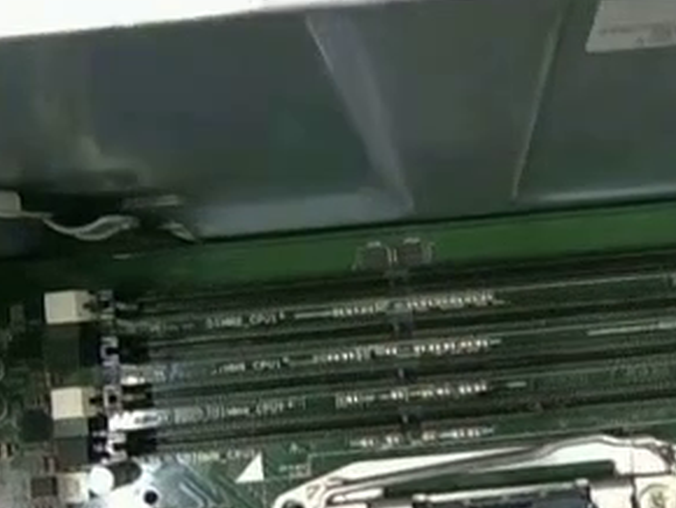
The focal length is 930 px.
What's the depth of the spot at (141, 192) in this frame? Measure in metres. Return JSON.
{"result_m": 0.188}
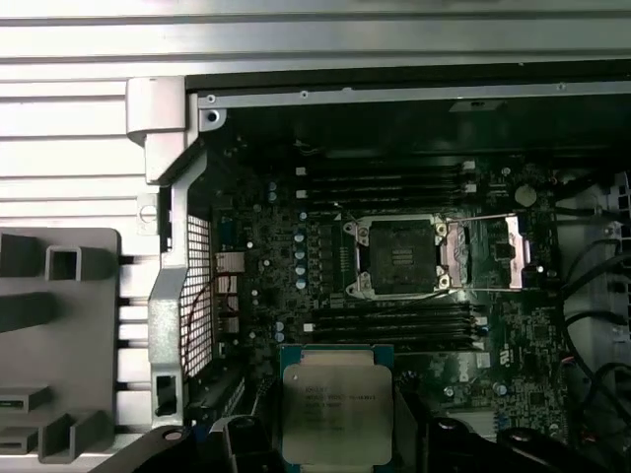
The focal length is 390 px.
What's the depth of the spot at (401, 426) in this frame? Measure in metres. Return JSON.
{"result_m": 0.137}
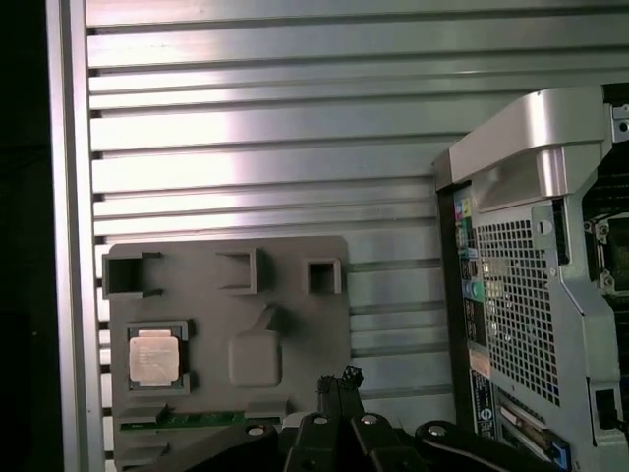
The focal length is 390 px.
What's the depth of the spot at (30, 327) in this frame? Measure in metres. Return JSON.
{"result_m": 1.182}
